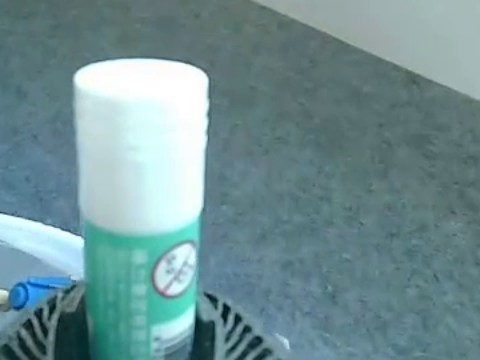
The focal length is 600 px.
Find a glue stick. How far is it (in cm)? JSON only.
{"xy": [143, 110], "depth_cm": 9.5}
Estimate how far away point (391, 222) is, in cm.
41.4
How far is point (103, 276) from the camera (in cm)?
11.0
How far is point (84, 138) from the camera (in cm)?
10.3
